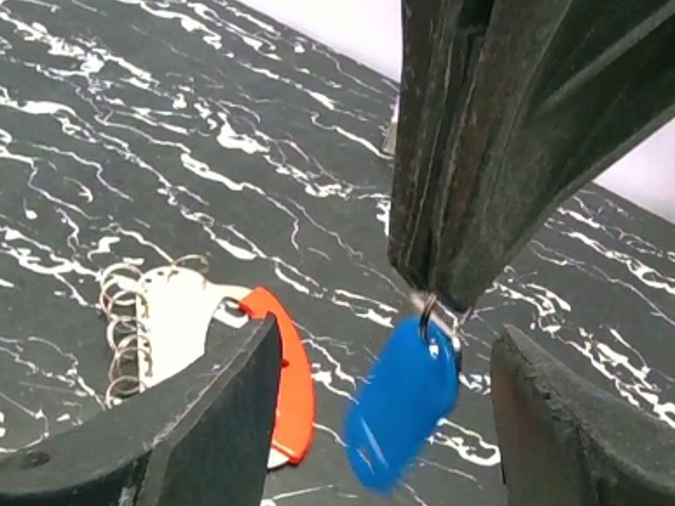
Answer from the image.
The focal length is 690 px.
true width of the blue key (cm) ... 1.7
